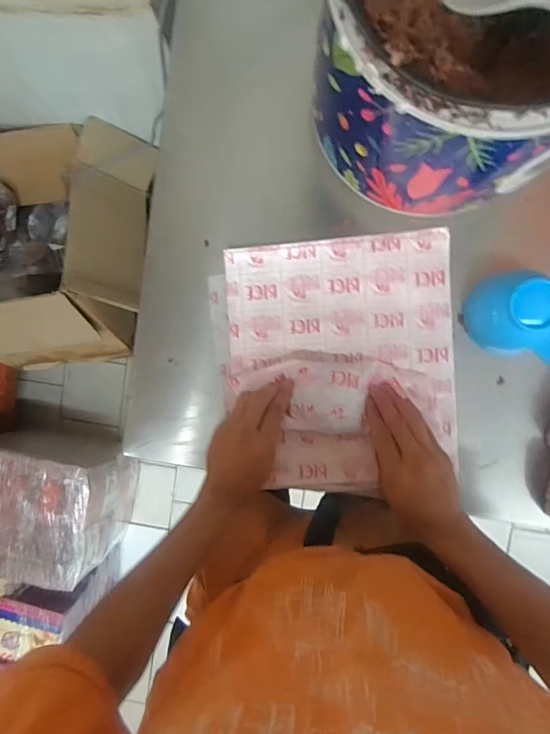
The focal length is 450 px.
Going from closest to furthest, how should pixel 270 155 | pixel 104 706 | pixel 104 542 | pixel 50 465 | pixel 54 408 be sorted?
pixel 104 706
pixel 270 155
pixel 50 465
pixel 104 542
pixel 54 408

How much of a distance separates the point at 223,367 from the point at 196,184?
386 mm

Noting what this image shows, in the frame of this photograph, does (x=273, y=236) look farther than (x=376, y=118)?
Yes

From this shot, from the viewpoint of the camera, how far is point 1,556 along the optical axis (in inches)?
42.34

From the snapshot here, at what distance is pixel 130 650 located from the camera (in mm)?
391

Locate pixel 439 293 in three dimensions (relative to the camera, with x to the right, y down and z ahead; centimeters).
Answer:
(18.1, -8.0, 53.0)

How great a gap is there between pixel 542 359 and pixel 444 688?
366 mm

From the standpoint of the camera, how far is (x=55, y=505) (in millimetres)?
1057

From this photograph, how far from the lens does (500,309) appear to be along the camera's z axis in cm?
50.4

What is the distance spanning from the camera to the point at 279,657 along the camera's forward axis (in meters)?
0.324

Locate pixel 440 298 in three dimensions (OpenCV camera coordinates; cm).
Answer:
(18.2, -7.3, 53.0)

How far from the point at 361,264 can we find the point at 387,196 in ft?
0.256

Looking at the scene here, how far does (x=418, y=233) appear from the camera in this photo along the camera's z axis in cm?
53.4

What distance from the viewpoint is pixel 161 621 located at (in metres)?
0.420

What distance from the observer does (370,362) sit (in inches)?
20.63

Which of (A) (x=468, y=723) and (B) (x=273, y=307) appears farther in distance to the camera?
(B) (x=273, y=307)

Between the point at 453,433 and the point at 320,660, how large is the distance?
0.999 ft

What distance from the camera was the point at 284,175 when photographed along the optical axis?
805 millimetres

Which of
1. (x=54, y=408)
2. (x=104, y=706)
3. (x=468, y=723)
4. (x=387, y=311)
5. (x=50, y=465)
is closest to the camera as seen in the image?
(x=468, y=723)

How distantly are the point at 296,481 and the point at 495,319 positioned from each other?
278 millimetres

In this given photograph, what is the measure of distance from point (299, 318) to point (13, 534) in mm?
989

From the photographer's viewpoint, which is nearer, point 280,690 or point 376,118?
point 280,690

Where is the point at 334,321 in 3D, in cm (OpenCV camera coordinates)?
(6.6, -5.0, 53.2)
